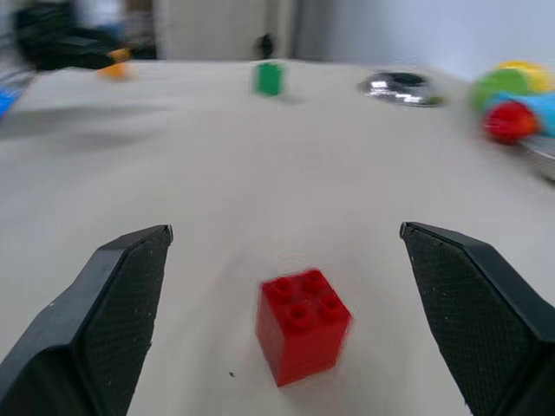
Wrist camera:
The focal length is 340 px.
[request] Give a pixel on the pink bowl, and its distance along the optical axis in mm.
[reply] The camera can't see the pink bowl from here.
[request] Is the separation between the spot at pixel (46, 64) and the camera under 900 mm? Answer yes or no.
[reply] yes
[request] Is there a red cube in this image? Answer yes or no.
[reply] yes
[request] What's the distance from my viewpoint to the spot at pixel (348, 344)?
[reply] Around 178 mm.
